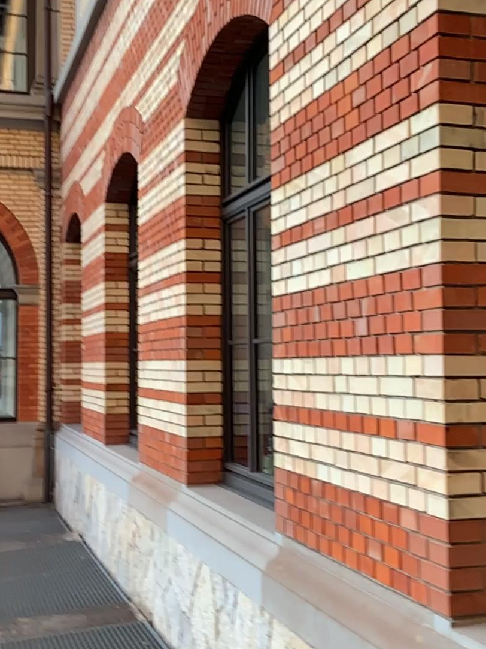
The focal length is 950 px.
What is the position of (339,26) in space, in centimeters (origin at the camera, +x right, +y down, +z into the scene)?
(37, -114, 362)

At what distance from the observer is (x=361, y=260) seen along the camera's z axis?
3452 millimetres

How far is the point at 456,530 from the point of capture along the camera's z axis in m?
2.87

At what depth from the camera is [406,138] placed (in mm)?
3116

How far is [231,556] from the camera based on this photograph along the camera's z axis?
468cm

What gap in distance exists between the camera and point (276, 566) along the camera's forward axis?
13.6 ft

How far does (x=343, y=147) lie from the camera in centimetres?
358

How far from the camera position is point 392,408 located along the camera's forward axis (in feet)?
10.5

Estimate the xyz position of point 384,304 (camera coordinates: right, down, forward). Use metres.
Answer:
(0.49, -0.07, 3.28)

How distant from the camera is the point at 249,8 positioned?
4.69 metres

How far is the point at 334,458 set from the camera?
12.1 ft
